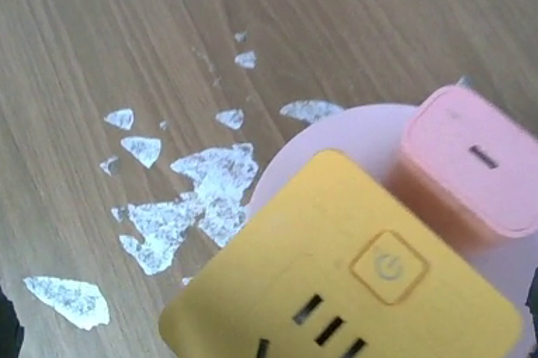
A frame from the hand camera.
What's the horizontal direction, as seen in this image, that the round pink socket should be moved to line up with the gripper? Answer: left
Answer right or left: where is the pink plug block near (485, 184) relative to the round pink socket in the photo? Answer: right
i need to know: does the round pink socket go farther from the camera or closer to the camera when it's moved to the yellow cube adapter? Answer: closer
